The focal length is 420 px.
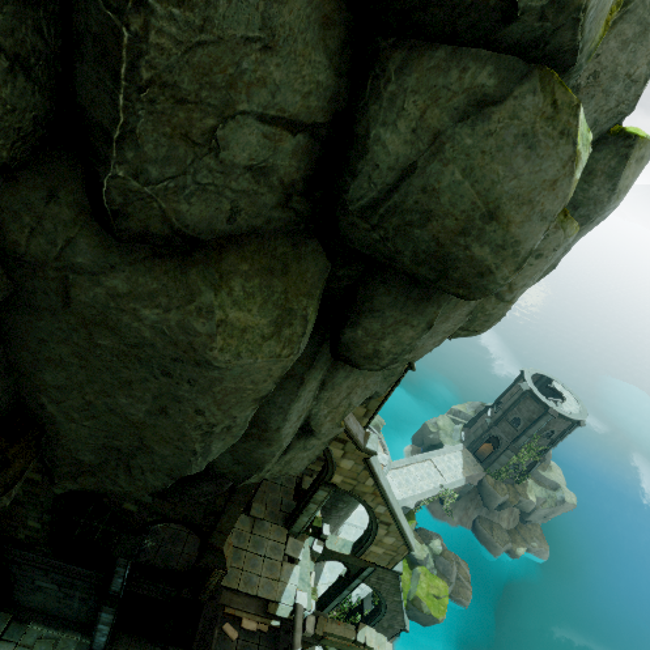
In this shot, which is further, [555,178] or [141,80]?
[555,178]

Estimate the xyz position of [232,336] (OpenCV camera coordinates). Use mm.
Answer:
(-923, 128, 4136)

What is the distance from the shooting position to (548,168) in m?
3.50

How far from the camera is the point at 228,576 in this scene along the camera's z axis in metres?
17.6

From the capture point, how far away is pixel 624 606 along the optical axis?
1926 inches

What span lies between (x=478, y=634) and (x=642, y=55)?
46.2 metres

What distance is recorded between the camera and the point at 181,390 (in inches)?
184

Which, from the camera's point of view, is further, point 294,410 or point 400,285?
point 294,410

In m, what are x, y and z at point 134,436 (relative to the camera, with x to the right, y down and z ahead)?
(-2.51, 1.47, 5.36)

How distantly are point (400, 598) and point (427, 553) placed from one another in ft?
43.0

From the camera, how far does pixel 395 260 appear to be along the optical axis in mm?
4161

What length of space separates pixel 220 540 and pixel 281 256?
1325cm

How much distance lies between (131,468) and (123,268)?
12.7 feet

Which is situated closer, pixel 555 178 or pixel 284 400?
pixel 555 178

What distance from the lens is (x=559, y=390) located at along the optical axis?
4227 centimetres

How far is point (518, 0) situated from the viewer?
2.68 metres

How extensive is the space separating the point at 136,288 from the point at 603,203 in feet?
27.0

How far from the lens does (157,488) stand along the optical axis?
6342 millimetres

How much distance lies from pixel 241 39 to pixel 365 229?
1.80 m

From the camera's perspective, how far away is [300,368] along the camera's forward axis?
6.44 metres

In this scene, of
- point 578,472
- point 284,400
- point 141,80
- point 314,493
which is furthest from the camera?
point 578,472

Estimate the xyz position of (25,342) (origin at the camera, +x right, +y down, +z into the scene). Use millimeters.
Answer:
(-3196, 192, 4398)

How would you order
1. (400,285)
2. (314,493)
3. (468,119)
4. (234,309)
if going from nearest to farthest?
(468,119) → (234,309) → (400,285) → (314,493)
